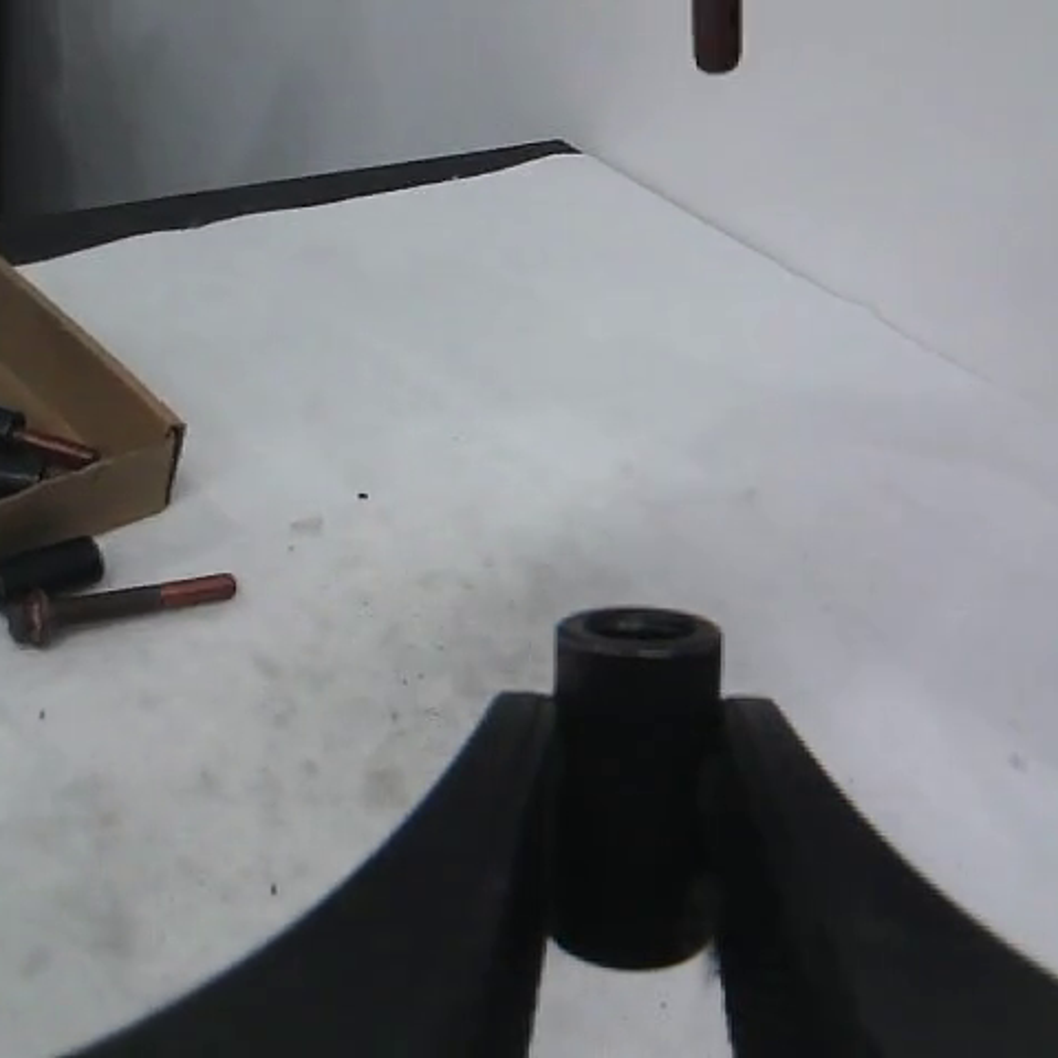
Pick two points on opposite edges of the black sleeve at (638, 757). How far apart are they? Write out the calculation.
True size ≈ 3.7 cm
Edges: (638, 607), (638, 968)
Size in the image = 968 − 607 = 361 px
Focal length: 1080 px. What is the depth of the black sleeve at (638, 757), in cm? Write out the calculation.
Depth = focal length × true size / size in the image = 1080 × 3.7 / 361 = 11.1 cm
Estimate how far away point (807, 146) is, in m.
0.80
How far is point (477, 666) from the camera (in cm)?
41.9
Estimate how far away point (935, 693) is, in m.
0.48
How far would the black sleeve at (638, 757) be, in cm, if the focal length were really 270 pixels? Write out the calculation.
Depth = focal length × true size / size in the image = 270 × 3.7 / 361 = 2.8 cm
